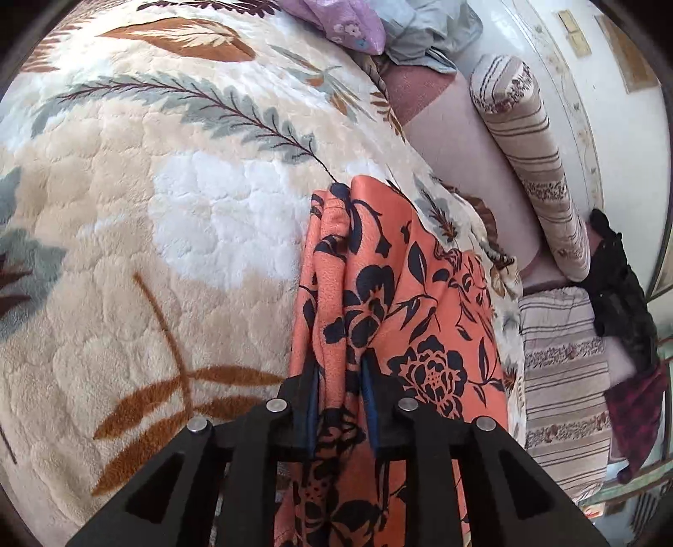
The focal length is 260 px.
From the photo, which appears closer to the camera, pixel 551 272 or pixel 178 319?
pixel 178 319

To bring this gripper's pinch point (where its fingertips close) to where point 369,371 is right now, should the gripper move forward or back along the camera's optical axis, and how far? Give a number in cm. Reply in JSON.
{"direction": "back", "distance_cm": 3.1}

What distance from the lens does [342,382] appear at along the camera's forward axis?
98 millimetres

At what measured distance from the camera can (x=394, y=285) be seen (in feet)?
0.449

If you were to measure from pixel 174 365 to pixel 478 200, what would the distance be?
630 millimetres

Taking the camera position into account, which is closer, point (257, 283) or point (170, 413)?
point (170, 413)

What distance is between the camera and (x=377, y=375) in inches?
3.85

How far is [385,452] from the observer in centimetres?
6.6

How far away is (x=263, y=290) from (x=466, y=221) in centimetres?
51.3

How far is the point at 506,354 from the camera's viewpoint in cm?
48.1

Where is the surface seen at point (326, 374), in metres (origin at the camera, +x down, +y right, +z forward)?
(0.034, -0.004, 0.099)

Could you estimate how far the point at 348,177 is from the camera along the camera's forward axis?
215 millimetres

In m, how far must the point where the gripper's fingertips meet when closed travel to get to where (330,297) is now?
0.038

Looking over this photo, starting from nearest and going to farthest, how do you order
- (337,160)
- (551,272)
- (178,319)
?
1. (178,319)
2. (337,160)
3. (551,272)

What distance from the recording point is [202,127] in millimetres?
122

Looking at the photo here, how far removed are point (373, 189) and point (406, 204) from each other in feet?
0.103

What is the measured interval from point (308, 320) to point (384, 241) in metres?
0.058

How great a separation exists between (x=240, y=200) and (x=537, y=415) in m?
0.924

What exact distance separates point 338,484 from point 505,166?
0.666 metres

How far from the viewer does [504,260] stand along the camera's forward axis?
0.577 metres

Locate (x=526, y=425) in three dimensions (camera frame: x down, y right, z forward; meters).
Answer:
(0.427, 0.601, 0.563)

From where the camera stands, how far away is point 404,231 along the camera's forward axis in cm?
15.2

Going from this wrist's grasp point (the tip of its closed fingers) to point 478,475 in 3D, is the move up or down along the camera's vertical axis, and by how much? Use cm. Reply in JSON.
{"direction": "down", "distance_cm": 1.7}

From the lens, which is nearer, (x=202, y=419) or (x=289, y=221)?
(x=202, y=419)

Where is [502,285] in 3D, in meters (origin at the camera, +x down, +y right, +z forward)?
(-0.012, 0.484, 0.638)

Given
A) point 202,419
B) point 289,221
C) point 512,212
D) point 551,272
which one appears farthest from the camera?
point 551,272

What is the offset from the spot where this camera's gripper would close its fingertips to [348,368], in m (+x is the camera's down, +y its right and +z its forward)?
(-0.002, 0.005, -0.027)
